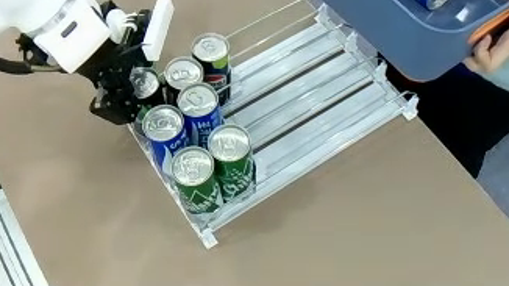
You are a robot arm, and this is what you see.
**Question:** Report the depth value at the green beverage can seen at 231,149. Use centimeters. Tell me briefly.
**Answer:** The camera sees the green beverage can seen at 231,149 at a depth of 66.2 cm.

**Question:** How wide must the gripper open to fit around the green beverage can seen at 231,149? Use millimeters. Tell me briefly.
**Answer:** The width across the green beverage can seen at 231,149 works out to 47 mm.

